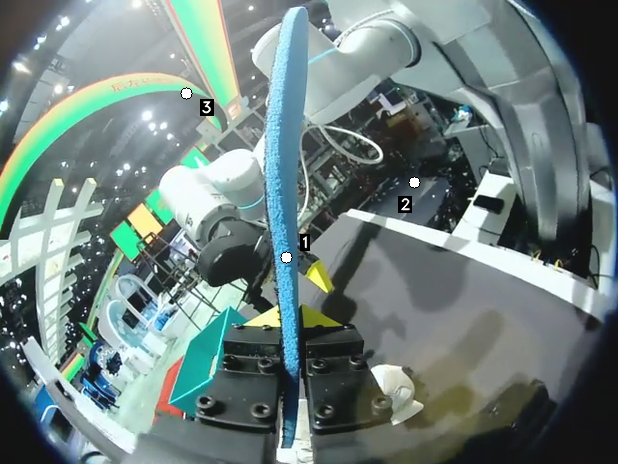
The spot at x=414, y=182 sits 85.6 inches from the camera.
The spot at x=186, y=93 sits 147.6 inches from the camera.
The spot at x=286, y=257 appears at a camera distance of 2.7 inches.
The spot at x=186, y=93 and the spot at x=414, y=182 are 215.9 inches apart.
